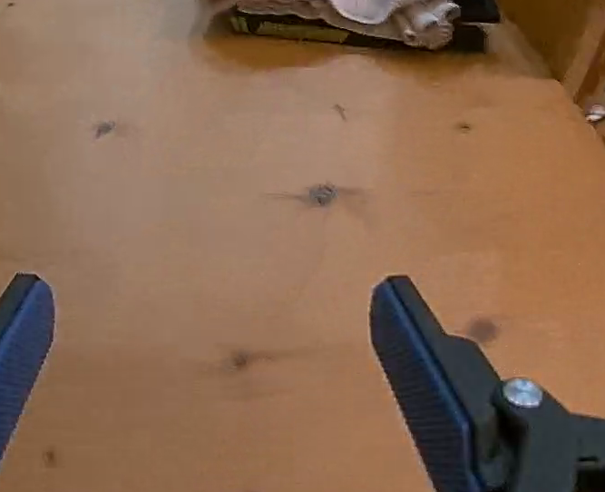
Input: What's farther from the viewpoint: pixel column 219, row 460 or pixel column 146, row 62?
Output: pixel column 146, row 62
Input: What's the camera depth reading for pixel column 58, row 482? Round it.
Output: approximately 9 inches
Input: the depth at pixel column 557, row 339? Round it.
Output: approximately 12 inches
